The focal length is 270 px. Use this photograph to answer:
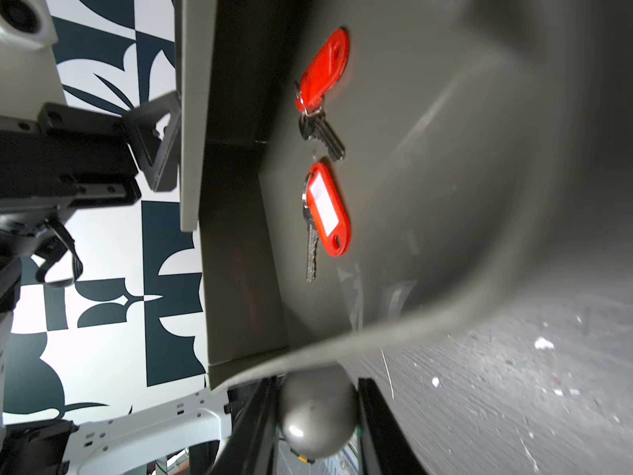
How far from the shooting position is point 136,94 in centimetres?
58.7

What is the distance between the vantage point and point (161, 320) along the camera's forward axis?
0.66 m

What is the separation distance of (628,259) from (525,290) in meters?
0.06

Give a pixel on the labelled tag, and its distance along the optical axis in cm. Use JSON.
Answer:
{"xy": [326, 209], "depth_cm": 12.1}

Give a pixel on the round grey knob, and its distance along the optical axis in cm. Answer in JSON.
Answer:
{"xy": [317, 415], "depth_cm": 8.5}

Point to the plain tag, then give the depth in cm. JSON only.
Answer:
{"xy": [325, 69], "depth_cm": 10.9}

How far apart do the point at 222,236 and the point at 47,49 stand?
17.7cm

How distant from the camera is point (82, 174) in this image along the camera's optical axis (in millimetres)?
199

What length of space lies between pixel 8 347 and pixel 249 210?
0.67m

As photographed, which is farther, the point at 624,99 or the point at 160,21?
the point at 160,21

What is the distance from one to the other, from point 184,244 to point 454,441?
0.64m

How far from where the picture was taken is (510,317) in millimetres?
196

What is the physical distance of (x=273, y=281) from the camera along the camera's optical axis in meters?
0.20

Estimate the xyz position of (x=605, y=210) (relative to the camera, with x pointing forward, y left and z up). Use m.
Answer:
(0.149, -0.167, 0.015)

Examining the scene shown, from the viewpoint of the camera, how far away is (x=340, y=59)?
0.328ft

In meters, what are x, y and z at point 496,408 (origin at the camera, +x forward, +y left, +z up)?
(0.206, -0.143, -0.126)

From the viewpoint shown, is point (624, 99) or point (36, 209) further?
point (36, 209)

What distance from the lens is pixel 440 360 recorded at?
0.25 meters

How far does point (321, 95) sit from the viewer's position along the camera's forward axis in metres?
0.12

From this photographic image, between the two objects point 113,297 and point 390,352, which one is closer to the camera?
point 390,352
